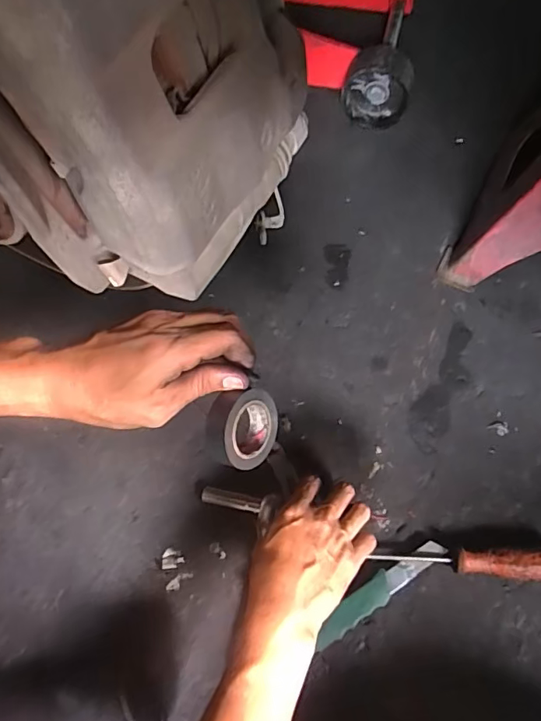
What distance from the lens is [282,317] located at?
2.022 ft

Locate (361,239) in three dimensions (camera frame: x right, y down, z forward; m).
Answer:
(0.120, -0.154, 0.662)

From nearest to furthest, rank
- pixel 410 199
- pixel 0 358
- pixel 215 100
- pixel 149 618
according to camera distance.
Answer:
pixel 215 100, pixel 0 358, pixel 149 618, pixel 410 199

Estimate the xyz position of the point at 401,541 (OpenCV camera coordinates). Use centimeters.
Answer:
(13.6, 19.0, 50.3)

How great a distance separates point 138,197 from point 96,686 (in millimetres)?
477

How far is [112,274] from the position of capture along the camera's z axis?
0.243m

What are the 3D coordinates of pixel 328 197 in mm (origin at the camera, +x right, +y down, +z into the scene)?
(79, -214, 686)

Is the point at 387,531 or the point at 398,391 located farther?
the point at 398,391

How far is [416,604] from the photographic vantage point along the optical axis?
0.475m

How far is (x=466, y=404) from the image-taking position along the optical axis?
560mm

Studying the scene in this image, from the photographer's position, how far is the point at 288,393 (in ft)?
1.889

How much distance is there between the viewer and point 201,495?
52.8 centimetres

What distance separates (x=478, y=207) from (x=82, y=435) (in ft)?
1.827

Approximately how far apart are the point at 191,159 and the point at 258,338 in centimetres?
42.1

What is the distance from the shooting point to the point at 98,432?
565 mm

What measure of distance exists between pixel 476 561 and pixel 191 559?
28.5 cm

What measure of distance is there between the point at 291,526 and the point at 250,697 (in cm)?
13.2

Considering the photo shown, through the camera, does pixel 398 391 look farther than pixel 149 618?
Yes

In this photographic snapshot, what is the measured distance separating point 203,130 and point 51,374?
19.7 cm

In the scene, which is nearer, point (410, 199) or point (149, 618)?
point (149, 618)

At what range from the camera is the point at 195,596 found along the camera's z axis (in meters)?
0.489

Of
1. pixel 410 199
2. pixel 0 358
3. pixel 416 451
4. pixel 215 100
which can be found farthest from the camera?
pixel 410 199

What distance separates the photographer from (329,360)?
59.2 centimetres
